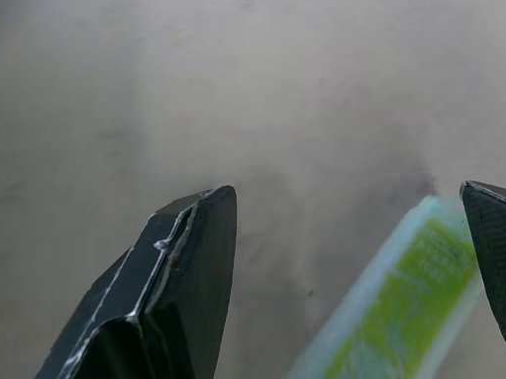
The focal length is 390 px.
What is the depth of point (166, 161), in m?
0.11
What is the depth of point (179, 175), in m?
0.10
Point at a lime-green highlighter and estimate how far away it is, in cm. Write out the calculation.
Pixel: (404, 315)
Edges: (352, 287), (444, 355)
Size in pixels = sqrt((444 - 352)**2 + (355 - 287)**2) = 114 px
True size ~ 2.6 cm
Depth = focal length * true size / size in pixels = 390 * 2.6 / 114 = 8.9 cm
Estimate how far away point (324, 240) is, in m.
0.10
